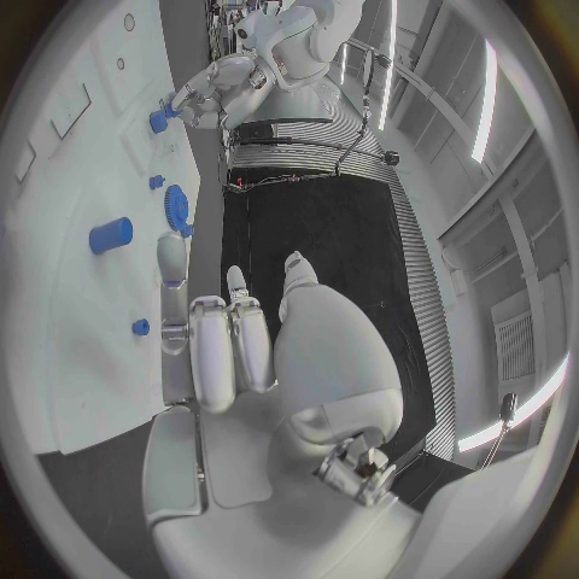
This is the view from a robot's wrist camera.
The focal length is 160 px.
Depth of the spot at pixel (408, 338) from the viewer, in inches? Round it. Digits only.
36
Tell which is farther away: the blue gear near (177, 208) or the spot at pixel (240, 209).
spot at pixel (240, 209)
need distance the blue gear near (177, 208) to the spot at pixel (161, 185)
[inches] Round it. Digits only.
2
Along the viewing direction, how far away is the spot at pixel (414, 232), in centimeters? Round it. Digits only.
119
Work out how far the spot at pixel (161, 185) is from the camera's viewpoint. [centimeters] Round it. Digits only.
15
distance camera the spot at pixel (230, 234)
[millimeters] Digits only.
929
